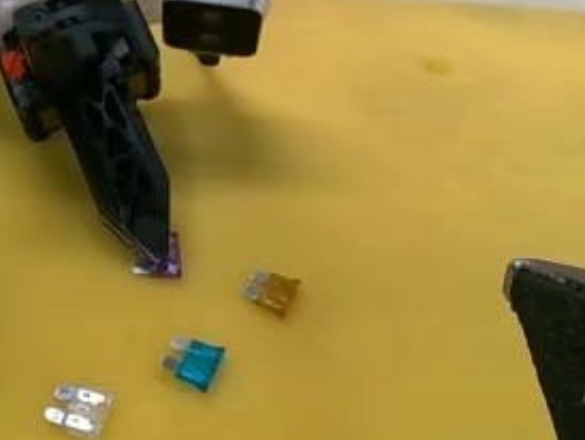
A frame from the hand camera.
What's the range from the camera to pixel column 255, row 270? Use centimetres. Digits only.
33.1

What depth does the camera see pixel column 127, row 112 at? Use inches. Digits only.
12.7

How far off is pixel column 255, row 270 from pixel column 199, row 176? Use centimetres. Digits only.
5.6

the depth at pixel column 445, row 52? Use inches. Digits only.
19.9

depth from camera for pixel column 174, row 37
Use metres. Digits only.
0.352

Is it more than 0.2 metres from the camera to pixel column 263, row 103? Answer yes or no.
Yes

